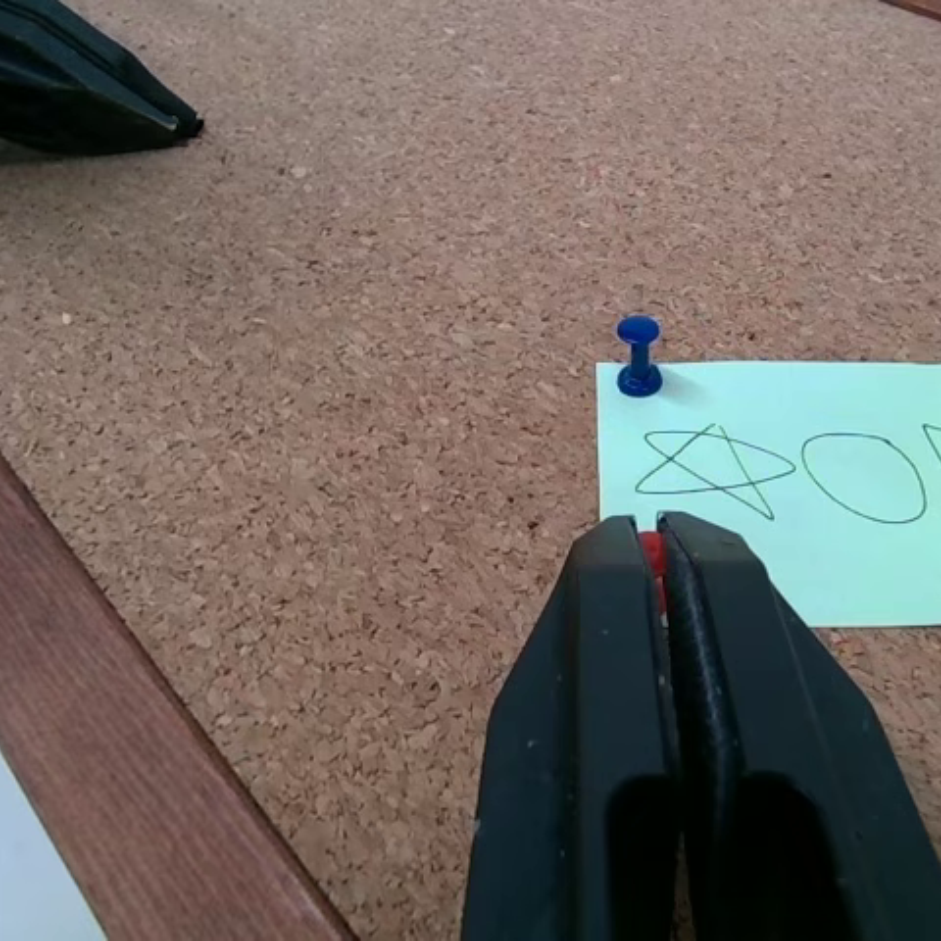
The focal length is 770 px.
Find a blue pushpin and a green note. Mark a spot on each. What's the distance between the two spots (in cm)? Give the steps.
Blue pushpin: at (638, 355), depth ≈ 12.6 cm
Green note: at (834, 489), depth ≈ 11.9 cm
Difference across the image ≈ 3.7 cm
Depth difference = 12.6 − 11.9 = 0.7 cm
Total distance = √(difference across the image² + depth difference²) = √(3.7² + 0.7²) = 3.8 cm
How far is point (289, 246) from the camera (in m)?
0.15
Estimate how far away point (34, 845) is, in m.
0.09
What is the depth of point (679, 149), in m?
0.18
